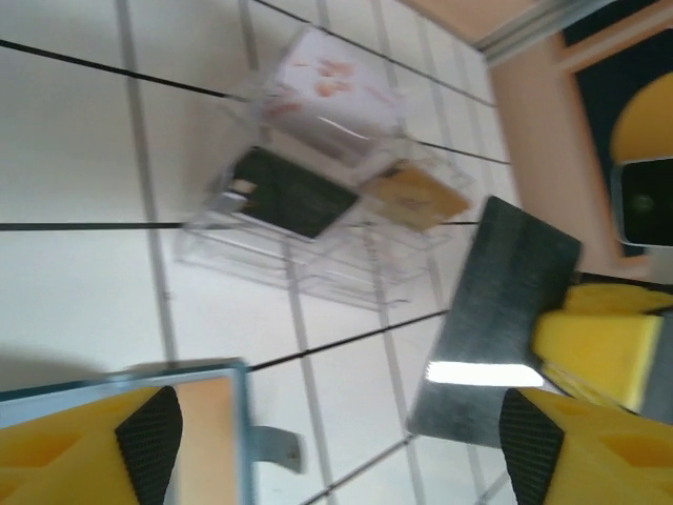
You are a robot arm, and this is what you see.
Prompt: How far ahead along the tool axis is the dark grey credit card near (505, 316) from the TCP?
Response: 55 millimeters

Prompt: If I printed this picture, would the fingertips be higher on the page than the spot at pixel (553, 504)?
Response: Yes

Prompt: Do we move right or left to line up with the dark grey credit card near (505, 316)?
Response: Right

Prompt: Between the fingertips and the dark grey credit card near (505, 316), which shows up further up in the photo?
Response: The dark grey credit card near (505, 316)

